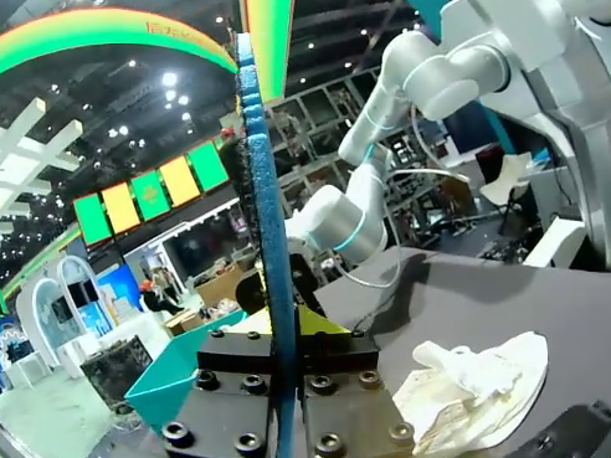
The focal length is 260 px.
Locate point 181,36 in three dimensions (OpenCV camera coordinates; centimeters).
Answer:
(-221.3, -339.9, 336.9)

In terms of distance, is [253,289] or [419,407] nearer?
[419,407]

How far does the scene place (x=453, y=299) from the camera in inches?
19.64

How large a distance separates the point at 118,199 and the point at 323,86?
6060mm

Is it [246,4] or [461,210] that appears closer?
[461,210]

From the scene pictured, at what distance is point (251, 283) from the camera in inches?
13.87

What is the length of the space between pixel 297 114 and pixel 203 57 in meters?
3.359

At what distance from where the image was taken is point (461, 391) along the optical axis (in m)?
0.237

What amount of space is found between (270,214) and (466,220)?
310.4cm

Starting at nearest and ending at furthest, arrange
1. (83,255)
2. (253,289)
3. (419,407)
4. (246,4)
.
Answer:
(419,407)
(253,289)
(246,4)
(83,255)

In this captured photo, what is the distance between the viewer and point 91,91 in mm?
3285

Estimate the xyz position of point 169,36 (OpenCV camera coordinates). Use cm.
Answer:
(-232.3, -323.7, 312.8)

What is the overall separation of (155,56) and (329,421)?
5593 mm

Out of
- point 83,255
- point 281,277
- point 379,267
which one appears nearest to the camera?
point 281,277

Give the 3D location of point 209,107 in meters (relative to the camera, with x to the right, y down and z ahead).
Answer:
(-2.355, -2.946, 5.624)

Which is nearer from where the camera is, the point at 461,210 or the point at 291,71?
the point at 461,210

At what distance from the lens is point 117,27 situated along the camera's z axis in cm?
219.2

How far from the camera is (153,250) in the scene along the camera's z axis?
18.791 ft

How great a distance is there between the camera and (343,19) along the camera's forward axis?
4.393 meters

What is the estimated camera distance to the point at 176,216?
6.012 meters

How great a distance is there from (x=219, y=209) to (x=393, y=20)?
6488mm

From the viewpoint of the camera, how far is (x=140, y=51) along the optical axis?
3286 mm

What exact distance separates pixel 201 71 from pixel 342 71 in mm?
3530
